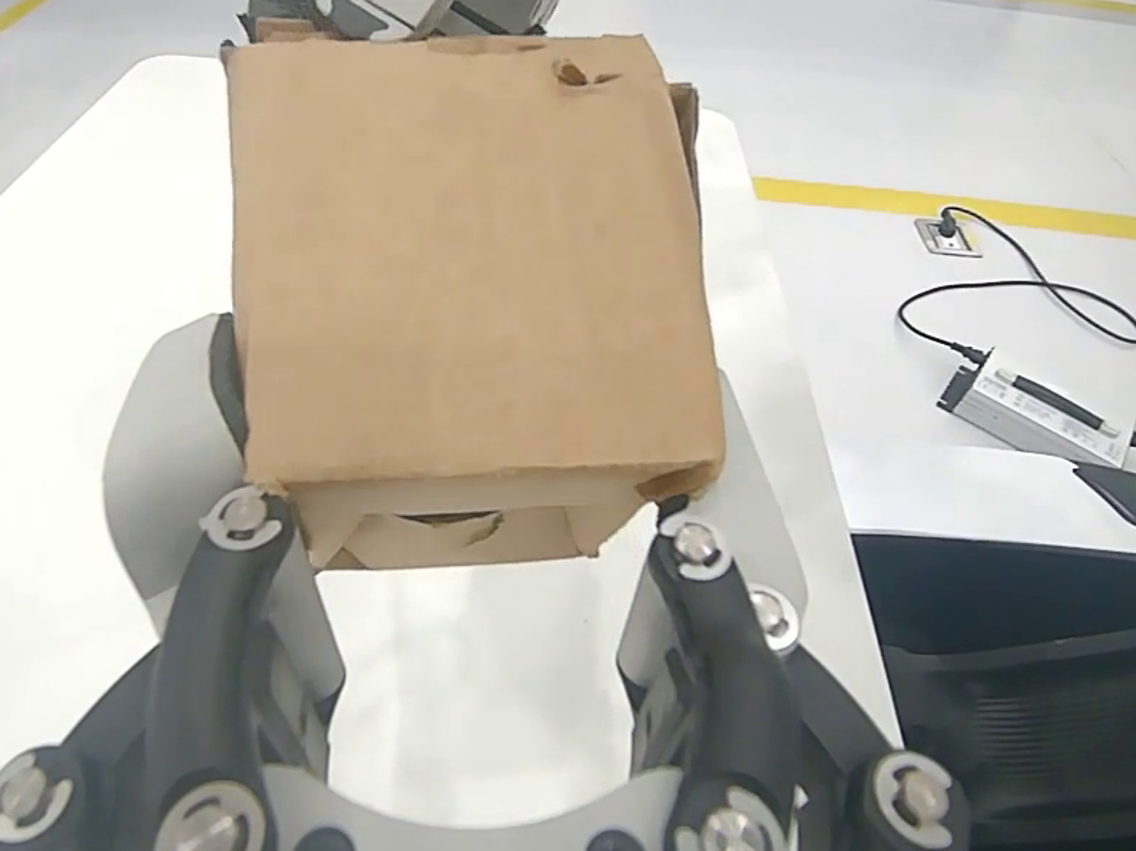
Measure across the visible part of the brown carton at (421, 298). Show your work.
Actual span ≈ 7.1 cm
Edge pixels: (235, 309), (700, 282)
Apparent span = √((700 - 235)² + (309 - 282)²) = 466 px
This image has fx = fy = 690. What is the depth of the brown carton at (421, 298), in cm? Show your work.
Distance from the camera = focal length · actual span / apparent span = 690 · 7.1 / 466 = 10.5 cm
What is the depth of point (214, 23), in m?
2.237
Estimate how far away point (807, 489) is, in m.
0.376
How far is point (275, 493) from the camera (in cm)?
9.7
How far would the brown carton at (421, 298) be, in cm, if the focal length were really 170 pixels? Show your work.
Distance from the camera = focal length · actual span / apparent span = 170 · 7.1 / 466 = 2.6 cm
